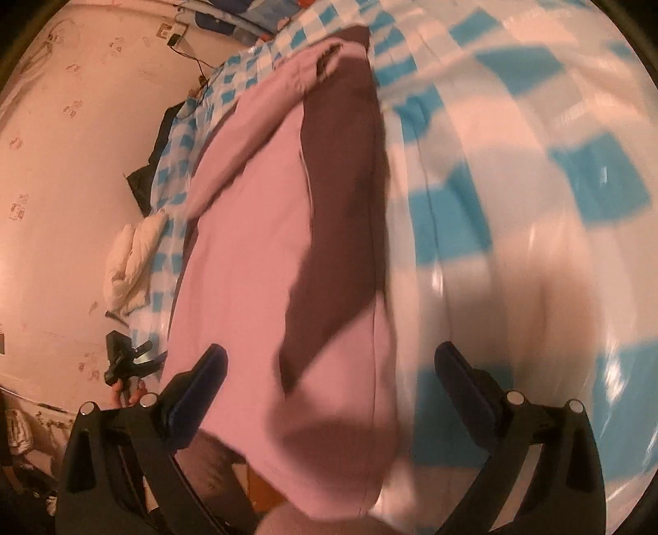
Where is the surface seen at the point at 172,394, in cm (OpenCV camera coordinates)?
(-5.6, 4.2, 7.0)

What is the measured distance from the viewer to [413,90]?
19.1cm

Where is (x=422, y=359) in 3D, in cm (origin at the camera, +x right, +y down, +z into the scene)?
(5.6, 5.0, 13.8)

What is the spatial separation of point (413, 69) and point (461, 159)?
0.488 feet

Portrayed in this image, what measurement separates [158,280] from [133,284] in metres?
0.081

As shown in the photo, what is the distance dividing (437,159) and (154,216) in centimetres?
76.8

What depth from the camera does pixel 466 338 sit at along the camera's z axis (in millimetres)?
123

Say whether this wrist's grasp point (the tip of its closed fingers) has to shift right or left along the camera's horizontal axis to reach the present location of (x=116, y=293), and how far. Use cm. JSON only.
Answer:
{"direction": "left", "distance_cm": 60.1}

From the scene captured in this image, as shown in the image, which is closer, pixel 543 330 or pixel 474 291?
pixel 543 330

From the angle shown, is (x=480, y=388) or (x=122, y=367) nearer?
(x=480, y=388)

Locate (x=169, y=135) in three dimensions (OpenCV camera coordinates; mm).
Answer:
(-578, -510, 680)

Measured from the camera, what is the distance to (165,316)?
0.546m

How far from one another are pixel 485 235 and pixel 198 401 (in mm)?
165

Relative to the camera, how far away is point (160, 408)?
0.205ft

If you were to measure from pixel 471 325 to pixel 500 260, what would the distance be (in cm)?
4.0

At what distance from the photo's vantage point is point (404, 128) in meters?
0.188

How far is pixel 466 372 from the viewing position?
0.081 metres

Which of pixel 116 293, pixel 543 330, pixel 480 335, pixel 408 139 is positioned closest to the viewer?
pixel 543 330

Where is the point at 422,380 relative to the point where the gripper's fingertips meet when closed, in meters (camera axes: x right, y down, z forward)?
(0.054, 0.026, 0.006)

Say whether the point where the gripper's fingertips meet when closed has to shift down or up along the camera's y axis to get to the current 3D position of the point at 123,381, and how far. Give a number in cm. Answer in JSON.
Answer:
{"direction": "down", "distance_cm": 18.2}

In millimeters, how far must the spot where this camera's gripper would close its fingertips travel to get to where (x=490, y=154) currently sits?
160

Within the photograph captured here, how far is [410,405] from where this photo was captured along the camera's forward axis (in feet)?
0.446

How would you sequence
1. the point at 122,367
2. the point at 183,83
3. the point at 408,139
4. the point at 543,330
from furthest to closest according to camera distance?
the point at 183,83, the point at 122,367, the point at 408,139, the point at 543,330

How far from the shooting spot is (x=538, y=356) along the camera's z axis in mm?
90

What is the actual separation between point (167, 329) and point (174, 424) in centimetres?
59.4

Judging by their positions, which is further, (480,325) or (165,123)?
(165,123)

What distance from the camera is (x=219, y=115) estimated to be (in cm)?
64.8
